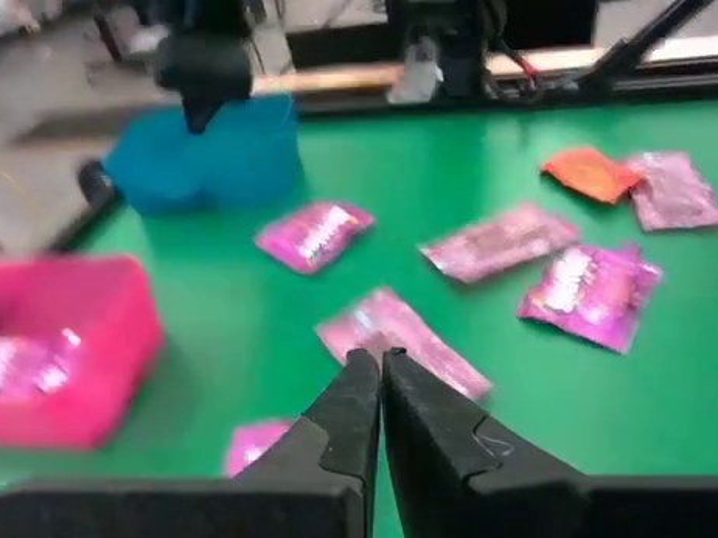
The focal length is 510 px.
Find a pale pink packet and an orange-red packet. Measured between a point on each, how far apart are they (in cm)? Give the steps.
Pale pink packet: at (310, 235), depth ≈ 43.6 cm
Orange-red packet: at (586, 171), depth ≈ 42.9 cm
Difference in the image plane ≈ 24.4 cm
Depth difference = 43.6 − 42.9 = 0.7 cm
Total distance = √(difference in the image plane² + depth difference²) = √(24.4² + 0.7²) = 24.4 cm
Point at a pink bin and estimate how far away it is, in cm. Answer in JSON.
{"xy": [69, 305], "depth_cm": 39.9}
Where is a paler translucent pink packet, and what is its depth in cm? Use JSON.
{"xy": [589, 296], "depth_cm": 32.6}
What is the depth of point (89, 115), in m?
3.43
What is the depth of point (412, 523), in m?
0.08
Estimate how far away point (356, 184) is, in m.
0.50
